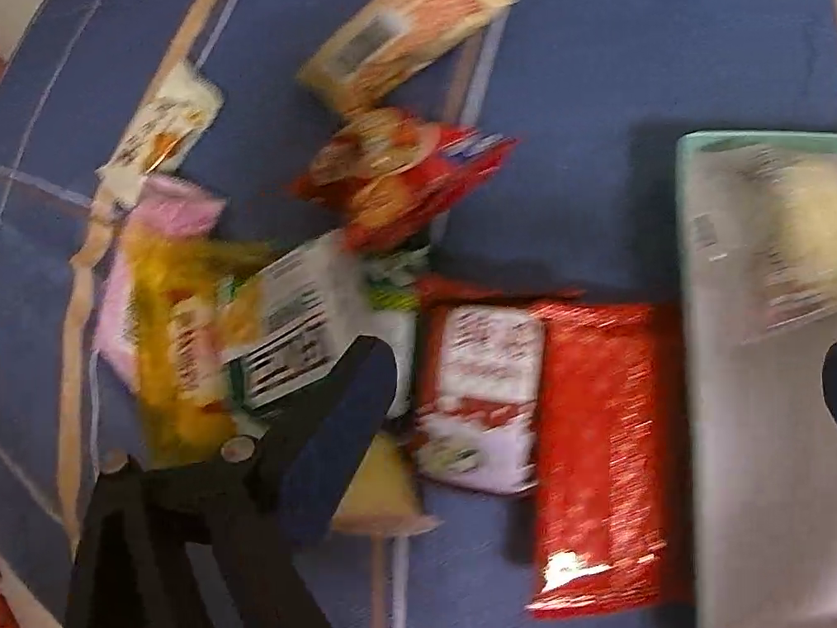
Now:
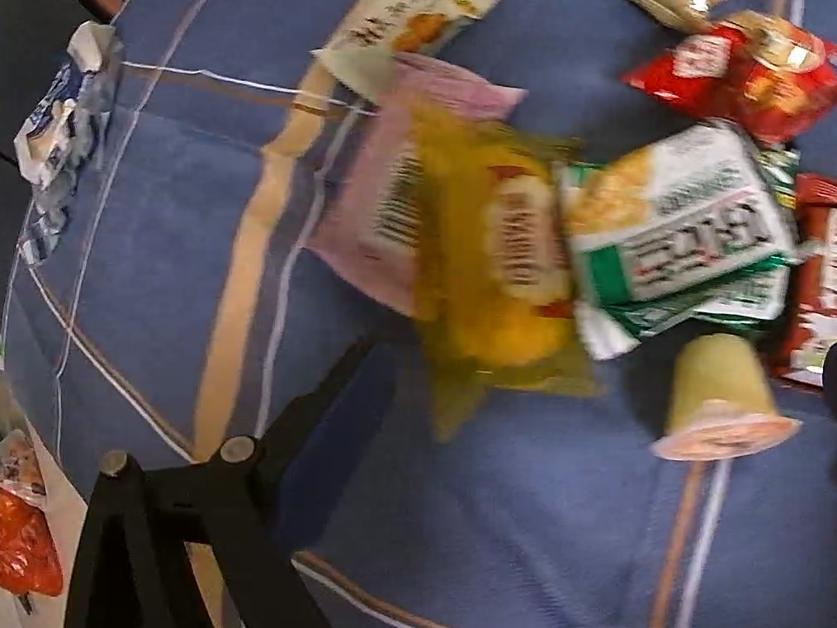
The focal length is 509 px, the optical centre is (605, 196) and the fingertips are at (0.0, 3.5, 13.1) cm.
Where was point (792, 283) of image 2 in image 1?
[413, 384]
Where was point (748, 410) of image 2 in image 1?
[381, 502]
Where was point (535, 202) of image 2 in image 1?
[197, 320]
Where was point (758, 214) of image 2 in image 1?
[328, 333]
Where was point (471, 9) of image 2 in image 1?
[199, 122]
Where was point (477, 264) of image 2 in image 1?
[167, 372]
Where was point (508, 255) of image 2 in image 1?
[179, 366]
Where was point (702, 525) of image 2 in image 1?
[395, 593]
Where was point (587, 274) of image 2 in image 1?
[229, 381]
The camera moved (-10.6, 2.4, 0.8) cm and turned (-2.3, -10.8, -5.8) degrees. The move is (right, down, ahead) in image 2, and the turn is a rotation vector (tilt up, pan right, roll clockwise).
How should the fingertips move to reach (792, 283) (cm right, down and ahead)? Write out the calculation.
Match in image 1: (413, 384)
Lens distortion: too large to triangulate
Depth by eye ≈ 16.6 cm
Right of the camera ≈ 6.4 cm
Down from the camera ≈ 3.0 cm
Offset = (right, down, depth) - fingertips = (6.4, 3.0, 16.6) - (0.0, 3.5, 13.1) = (6.4, -0.5, 3.5) cm
Between the fingers? no
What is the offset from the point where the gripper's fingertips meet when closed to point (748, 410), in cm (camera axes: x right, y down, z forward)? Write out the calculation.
Match in image 1: (381, 502)
Lens distortion: too large to triangulate
Depth by eye ≈ 13.6 cm
Right of the camera ≈ 4.2 cm
Down from the camera ≈ 6.3 cm
Offset = (right, down, depth) - fingertips = (4.2, 6.3, 13.6) - (0.0, 3.5, 13.1) = (4.2, 2.8, 0.5) cm
Between the fingers? no
